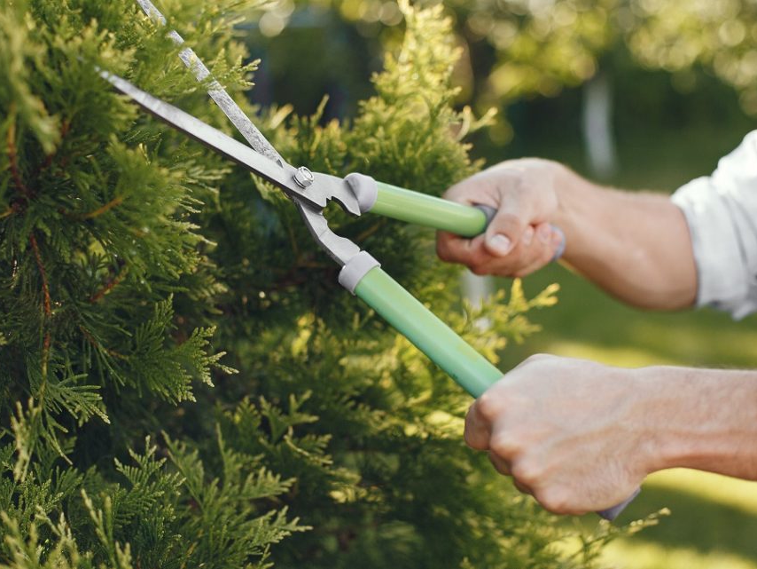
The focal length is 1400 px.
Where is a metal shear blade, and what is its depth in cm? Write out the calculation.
Pixel: (245, 154)
Edges: (99, 73), (358, 213)
Apparent size = sqrt((358 - 99)^2 + (213 - 73)^2) = 294 px
Physical size ≈ 21.9 cm
Depth = focal length * physical size / apparent size = 1400 * 21.9 / 294 = 104.3 cm
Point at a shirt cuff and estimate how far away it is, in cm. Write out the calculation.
Pixel: (719, 253)
Edges: (690, 181), (744, 317)
Apparent size = sqrt((744 - 690)^2 + (317 - 181)^2) = 146 px
Physical size ≈ 14.3 cm
Depth = focal length * physical size / apparent size = 1400 * 14.3 / 146 = 137.1 cm
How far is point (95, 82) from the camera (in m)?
0.905
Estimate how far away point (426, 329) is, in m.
1.049
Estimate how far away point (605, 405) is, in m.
1.006
